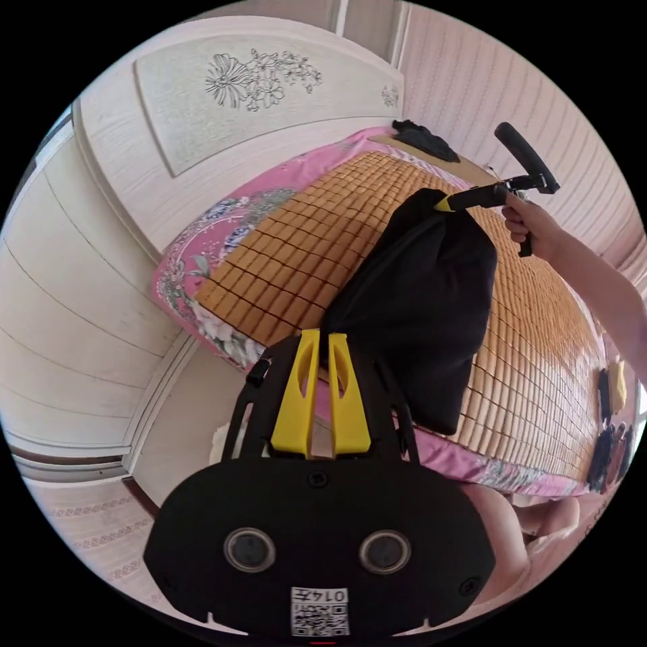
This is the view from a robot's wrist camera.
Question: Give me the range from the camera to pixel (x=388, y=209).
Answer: Close to 36.6 cm.

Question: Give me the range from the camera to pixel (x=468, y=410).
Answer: Close to 22.4 cm.

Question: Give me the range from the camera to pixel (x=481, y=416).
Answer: Close to 22.0 cm.

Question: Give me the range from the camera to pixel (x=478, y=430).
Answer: Close to 21.1 cm.

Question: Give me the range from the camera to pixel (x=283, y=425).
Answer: Close to 6.6 cm.

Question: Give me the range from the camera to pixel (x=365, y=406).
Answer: Close to 7.4 cm.

